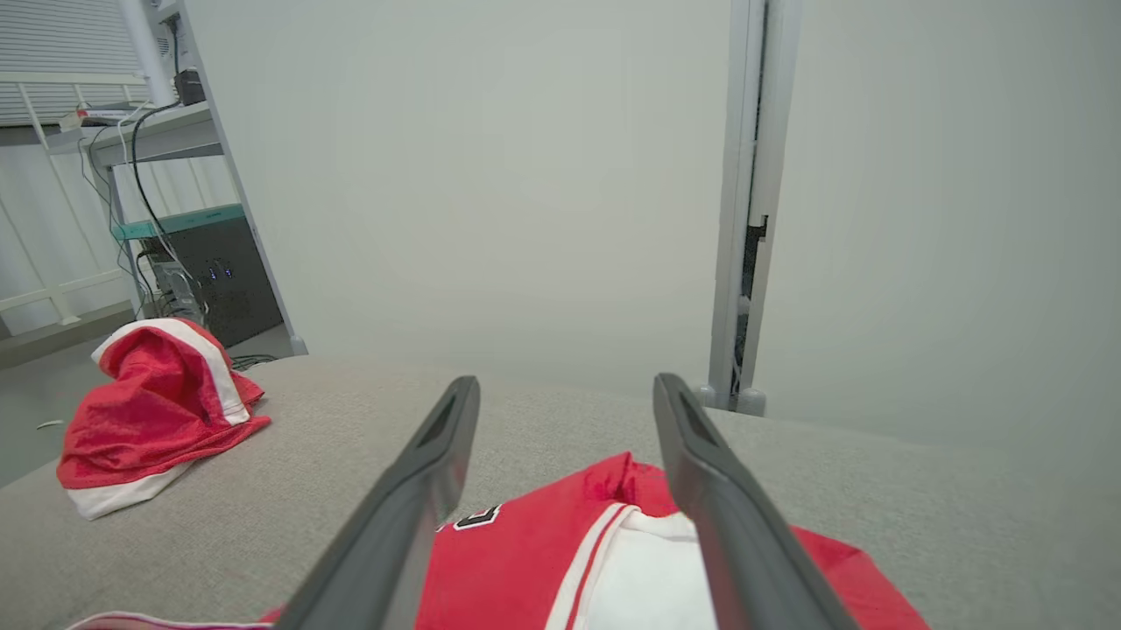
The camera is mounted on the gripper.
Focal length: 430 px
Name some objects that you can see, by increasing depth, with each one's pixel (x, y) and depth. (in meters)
red and white cloth: [606, 545]; 0.224 m
grey desk: [973, 538]; 0.251 m
red and white cloth: [174, 399]; 0.378 m
white partition panel: [945, 268]; 0.498 m
white partition panel: [518, 187]; 0.673 m
grey desk: [188, 131]; 1.060 m
teal box: [174, 223]; 1.481 m
black computer tower: [222, 259]; 1.641 m

